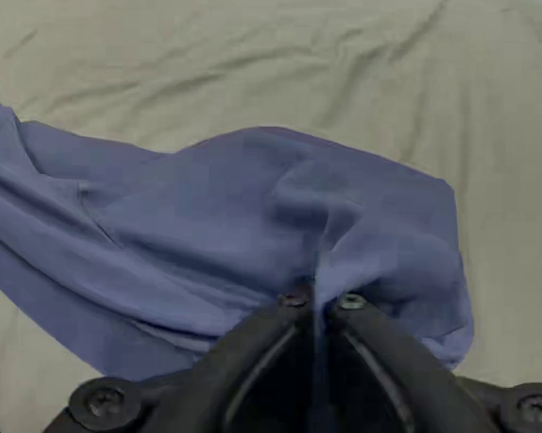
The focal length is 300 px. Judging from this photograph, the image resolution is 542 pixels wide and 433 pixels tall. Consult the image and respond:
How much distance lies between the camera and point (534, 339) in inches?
5.54

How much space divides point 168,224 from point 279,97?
0.155 m

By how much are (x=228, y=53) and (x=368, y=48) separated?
0.516ft

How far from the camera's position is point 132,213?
15.8 centimetres

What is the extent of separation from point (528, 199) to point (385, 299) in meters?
0.177

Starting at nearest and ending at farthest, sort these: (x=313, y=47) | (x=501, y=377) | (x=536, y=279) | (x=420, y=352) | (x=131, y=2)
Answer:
(x=420, y=352)
(x=501, y=377)
(x=536, y=279)
(x=313, y=47)
(x=131, y=2)

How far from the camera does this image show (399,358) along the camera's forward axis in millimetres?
67

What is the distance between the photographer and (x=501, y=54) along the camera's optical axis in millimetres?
297

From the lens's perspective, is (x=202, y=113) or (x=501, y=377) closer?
(x=501, y=377)

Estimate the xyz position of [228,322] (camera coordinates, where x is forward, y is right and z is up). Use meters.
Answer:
(0.141, -0.021, -0.051)

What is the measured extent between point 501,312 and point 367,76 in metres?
0.239

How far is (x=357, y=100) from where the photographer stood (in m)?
0.246

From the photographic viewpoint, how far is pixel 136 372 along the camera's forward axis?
0.436 ft

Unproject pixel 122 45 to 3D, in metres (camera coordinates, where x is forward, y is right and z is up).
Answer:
(0.303, -0.190, 0.191)

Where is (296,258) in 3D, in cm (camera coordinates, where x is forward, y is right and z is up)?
(14.5, 1.2, -2.0)

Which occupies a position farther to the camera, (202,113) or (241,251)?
(202,113)

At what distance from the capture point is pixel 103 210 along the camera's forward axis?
6.35 inches

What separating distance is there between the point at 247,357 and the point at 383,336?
0.118 feet

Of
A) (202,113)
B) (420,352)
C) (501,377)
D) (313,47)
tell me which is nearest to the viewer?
(420,352)

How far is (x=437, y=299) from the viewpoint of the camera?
0.125 m

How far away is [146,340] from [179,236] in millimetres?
57

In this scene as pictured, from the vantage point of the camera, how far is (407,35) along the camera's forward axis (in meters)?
0.308

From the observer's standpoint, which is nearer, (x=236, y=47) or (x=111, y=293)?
(x=111, y=293)
